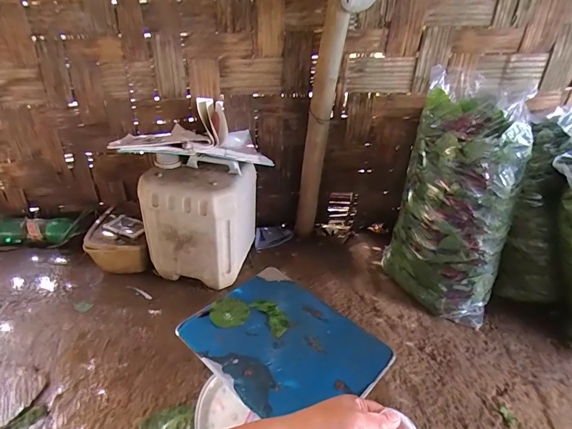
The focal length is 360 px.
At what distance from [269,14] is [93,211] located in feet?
2.795

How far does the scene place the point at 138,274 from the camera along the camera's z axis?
3.576ft

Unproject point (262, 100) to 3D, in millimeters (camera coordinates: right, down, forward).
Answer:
(-70, -339, 1082)

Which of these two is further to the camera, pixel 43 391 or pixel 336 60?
pixel 336 60

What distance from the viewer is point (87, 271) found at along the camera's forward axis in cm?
109.5

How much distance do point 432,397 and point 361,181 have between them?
67.6 cm

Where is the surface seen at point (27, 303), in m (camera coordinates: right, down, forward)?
(-0.706, 0.242, 0.992)

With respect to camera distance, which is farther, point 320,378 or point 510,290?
point 510,290

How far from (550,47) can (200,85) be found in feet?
3.208

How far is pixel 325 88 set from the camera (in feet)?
3.366

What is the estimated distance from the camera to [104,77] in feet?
3.332

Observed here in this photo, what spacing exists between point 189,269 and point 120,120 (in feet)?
1.641

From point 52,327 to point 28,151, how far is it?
0.552 m

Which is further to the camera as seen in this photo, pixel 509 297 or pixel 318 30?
pixel 509 297

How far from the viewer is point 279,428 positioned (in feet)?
1.193

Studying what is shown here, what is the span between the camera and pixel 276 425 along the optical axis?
0.366m

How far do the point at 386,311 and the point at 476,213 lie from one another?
0.370 m

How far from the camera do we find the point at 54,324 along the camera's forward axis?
0.939m

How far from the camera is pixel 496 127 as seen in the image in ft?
2.733

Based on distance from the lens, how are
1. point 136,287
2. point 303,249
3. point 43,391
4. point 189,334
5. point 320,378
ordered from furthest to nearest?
point 303,249, point 136,287, point 43,391, point 189,334, point 320,378

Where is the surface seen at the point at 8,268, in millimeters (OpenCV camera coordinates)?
(-850, 165, 1112)

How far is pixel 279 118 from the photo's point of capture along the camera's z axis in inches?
43.87

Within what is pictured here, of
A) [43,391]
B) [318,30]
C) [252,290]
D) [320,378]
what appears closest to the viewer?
[320,378]
